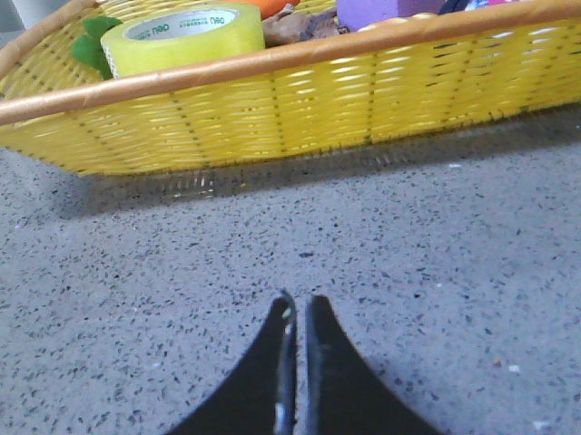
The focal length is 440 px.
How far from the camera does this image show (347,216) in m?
0.212

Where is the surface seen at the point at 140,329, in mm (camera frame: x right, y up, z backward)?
(-60, -47, -173)

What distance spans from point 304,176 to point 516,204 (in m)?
0.105

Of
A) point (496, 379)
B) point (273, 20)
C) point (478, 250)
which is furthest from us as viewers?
point (273, 20)

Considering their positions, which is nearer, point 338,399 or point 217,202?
point 338,399

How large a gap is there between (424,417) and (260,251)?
0.313 feet

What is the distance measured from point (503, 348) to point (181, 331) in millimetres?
115

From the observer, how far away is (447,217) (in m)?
0.202

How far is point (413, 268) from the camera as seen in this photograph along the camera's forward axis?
7.10 inches

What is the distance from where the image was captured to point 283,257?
0.195 metres

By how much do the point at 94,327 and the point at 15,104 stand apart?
0.104m

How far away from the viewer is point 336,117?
0.226 meters

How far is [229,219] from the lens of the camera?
22.1 cm

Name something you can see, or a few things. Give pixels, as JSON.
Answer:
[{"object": "purple block", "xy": [381, 12]}]

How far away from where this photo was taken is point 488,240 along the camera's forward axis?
0.187 meters

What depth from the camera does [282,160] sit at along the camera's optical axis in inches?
10.21

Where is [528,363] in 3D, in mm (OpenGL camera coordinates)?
(75, -50, -144)

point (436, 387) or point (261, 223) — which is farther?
point (261, 223)
